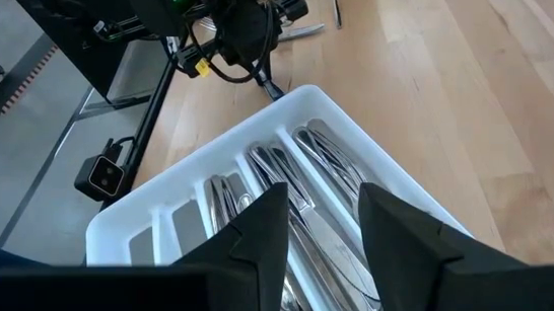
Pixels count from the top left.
What depth would a depth sensor at the camera report for the point at (511, 295)? Reply in plain English. It's about 1.6 in away.
How much distance separates the camera from the point at (198, 50)? Reply in plain English. The camera is 16.3 in from the point at (198, 50).
depth from camera for the point at (276, 120)
Reply in plain English. The camera is 15.5 in from the point at (276, 120).
Please determine whether the point at (514, 247) is closer to the camera than the point at (33, 189). Yes
depth from camera for the point at (145, 93)
Reply in plain English. Approximately 89.8 in.
